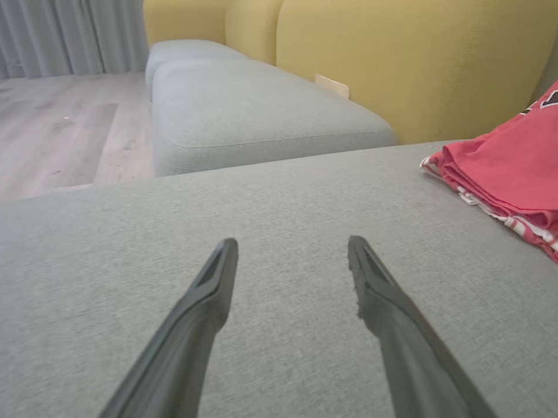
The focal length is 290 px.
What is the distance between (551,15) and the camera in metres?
0.559

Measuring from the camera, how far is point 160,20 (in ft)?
7.653

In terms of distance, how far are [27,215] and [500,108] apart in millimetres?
891

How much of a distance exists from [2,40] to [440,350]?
159.52 inches

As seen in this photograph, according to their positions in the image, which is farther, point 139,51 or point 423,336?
point 139,51

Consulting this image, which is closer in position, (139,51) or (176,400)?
(176,400)

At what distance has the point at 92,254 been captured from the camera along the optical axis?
8.59 inches

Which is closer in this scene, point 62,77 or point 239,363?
point 239,363

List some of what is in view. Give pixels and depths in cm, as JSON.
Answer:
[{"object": "garment", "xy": [553, 157], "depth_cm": 25.5}, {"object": "grey curtain", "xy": [24, 34], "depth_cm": 269.6}]

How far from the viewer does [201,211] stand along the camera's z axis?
0.270 m

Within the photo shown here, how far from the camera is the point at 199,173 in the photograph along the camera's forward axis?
36.6cm

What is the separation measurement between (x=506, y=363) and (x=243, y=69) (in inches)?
45.00

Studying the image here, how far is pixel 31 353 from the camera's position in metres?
0.153

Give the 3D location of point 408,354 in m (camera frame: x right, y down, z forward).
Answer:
(0.029, 0.032, 0.060)

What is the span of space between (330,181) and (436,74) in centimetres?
49.2

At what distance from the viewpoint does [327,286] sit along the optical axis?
0.192 metres

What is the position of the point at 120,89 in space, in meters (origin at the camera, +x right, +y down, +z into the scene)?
(-1.319, -0.997, 2.427)

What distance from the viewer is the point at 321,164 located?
0.380 m
